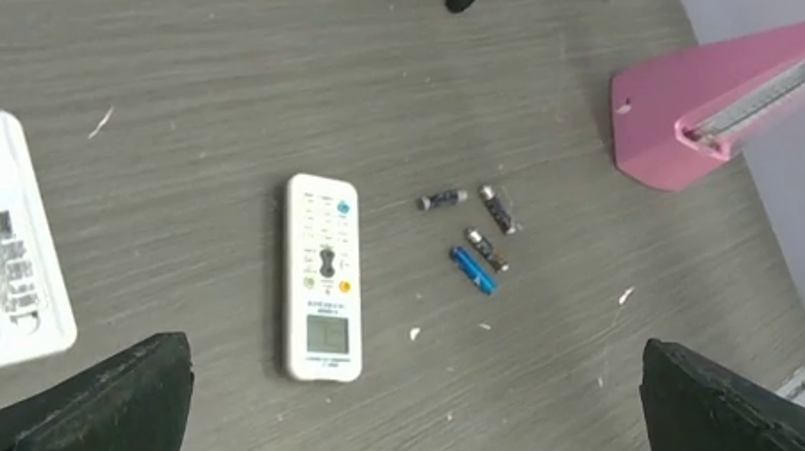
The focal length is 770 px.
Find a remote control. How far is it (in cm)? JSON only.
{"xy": [323, 309], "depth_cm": 47.7}
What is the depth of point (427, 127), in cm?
59.9
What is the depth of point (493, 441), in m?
0.555
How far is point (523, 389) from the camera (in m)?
0.584
